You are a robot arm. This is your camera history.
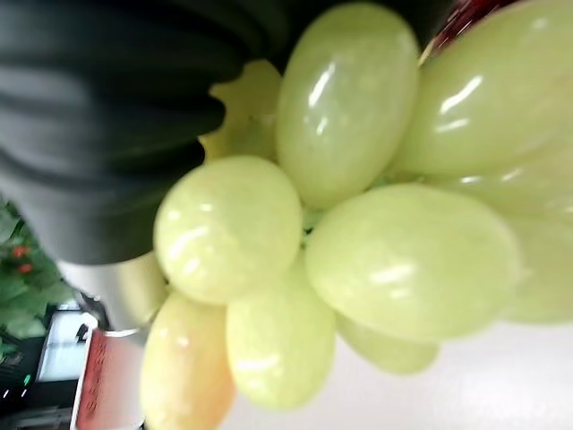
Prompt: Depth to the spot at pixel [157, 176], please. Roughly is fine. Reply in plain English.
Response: It's roughly 6 cm from the lens.

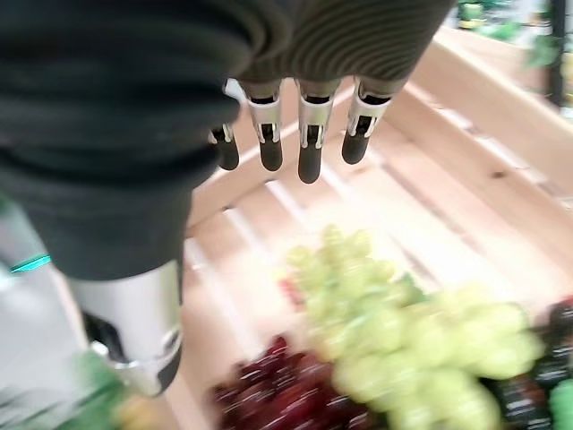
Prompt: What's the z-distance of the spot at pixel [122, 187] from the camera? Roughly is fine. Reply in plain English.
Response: Estimated at 5 cm.

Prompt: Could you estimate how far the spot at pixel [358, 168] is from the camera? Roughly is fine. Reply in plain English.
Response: Depth: 28 cm.

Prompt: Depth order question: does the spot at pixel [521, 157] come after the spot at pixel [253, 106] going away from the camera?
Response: Yes

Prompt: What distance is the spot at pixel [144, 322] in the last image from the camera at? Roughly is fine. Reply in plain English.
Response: The depth is 8 cm.

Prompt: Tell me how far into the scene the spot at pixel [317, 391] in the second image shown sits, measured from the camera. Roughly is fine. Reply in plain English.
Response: That's 17 cm.

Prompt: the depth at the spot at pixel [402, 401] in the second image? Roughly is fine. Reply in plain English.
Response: Close to 14 cm.

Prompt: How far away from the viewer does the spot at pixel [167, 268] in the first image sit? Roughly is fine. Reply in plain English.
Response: I'd say 6 cm.

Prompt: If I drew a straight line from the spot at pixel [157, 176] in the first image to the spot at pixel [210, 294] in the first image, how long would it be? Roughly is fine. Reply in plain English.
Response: Close to 3 cm.

